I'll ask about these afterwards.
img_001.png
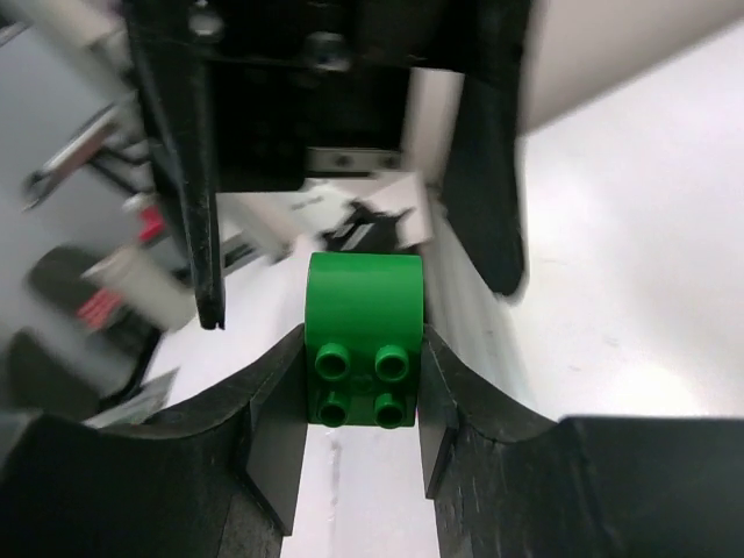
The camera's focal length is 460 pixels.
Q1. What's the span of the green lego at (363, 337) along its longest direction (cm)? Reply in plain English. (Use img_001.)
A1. It's 5.0 cm long.

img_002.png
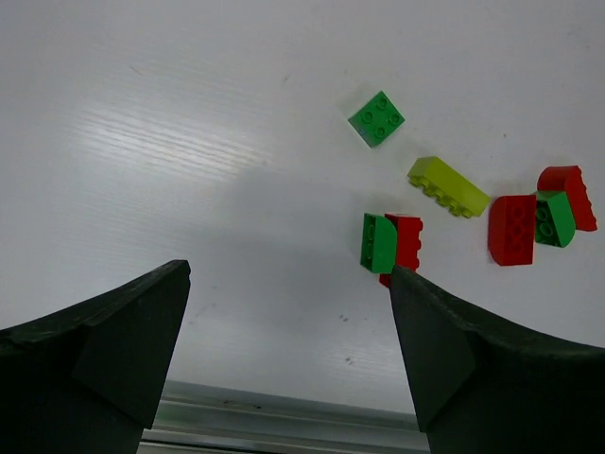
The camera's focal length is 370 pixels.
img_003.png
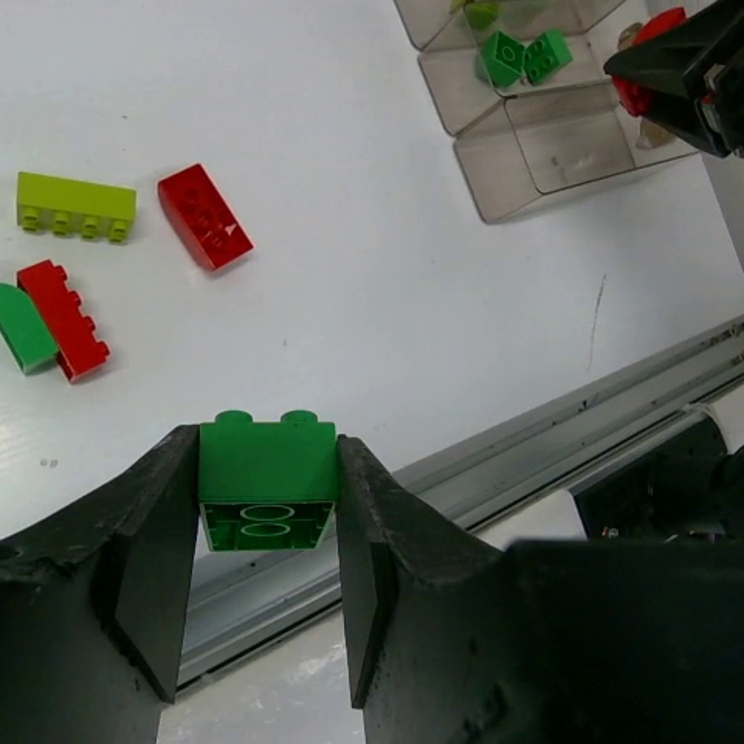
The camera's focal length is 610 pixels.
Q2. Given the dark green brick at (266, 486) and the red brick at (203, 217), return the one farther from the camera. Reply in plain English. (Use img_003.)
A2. The red brick is further away.

